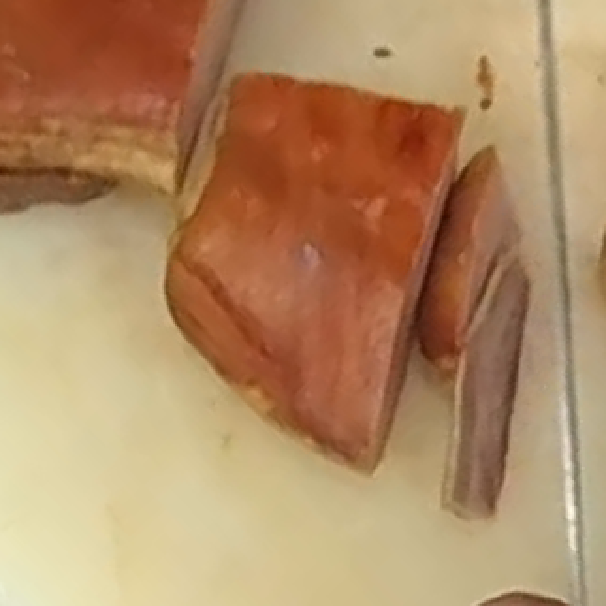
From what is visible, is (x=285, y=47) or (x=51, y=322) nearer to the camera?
(x=51, y=322)

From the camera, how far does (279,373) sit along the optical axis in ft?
1.100

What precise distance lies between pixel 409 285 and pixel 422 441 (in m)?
0.060

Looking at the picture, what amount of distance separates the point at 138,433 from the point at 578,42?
7.71 inches

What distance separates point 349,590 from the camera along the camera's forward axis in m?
0.352

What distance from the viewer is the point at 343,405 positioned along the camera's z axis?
0.329 m

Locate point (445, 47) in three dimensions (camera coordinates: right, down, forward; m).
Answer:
(0.048, -0.087, 0.421)

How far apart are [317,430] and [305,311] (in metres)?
0.033

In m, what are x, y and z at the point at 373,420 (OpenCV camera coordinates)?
(0.019, 0.031, 0.328)

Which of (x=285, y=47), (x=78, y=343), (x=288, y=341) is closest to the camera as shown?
(x=288, y=341)

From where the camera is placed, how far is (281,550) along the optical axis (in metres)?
0.354

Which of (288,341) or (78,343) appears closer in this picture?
(288,341)

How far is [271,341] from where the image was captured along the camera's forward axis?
0.333m

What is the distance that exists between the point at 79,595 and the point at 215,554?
0.128ft

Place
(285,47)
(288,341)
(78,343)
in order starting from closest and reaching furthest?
(288,341)
(78,343)
(285,47)

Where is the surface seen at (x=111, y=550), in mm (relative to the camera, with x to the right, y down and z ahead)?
(-54, 70, 353)

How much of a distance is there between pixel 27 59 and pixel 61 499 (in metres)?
0.125

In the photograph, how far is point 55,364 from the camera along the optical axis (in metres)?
0.369

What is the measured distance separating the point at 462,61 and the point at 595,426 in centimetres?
13.4

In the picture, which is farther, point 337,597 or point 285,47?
point 285,47

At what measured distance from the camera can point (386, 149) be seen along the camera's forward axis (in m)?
0.345

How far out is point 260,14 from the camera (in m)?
0.415

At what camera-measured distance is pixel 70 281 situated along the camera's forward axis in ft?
1.236
